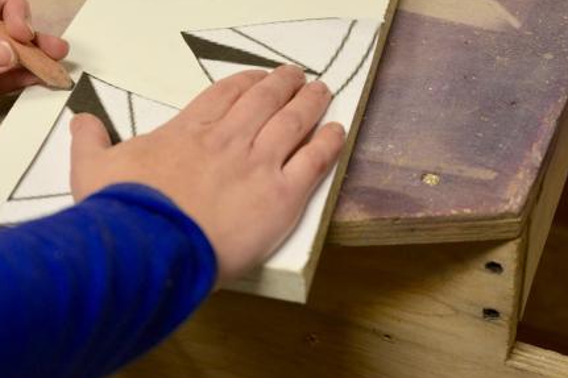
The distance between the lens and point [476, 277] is 898 mm.
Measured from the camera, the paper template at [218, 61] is 895 mm away.
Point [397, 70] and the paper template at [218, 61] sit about 101 mm from each other.
